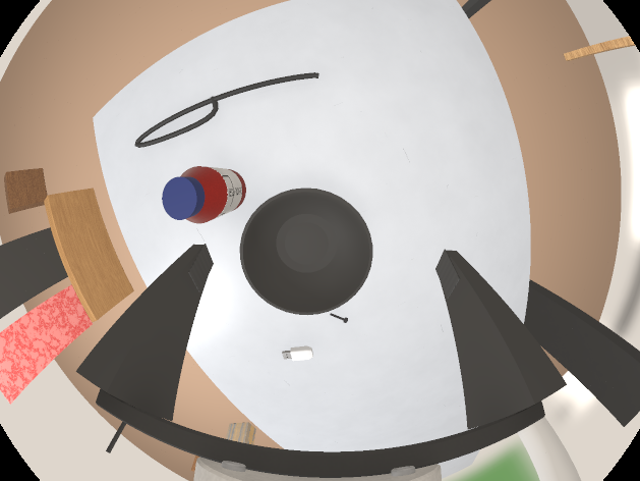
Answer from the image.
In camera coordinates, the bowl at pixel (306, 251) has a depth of 24.7 centimetres.
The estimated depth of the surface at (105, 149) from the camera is 20.1 centimetres.
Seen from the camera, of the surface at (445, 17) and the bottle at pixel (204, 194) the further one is the surface at (445, 17).
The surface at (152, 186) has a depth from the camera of 22.2 centimetres.
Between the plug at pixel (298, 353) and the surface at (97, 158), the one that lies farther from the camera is the surface at (97, 158).
